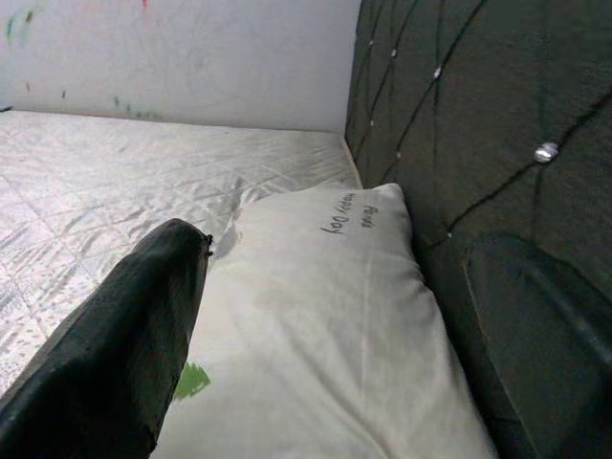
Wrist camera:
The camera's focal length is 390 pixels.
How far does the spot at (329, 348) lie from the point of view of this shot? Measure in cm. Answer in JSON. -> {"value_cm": 35.1}
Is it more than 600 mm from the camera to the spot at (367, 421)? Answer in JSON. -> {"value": false}
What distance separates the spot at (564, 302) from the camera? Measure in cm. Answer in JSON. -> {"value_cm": 6.8}
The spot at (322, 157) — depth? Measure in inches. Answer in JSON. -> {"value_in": 47.3}
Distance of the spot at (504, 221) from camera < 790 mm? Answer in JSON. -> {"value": true}
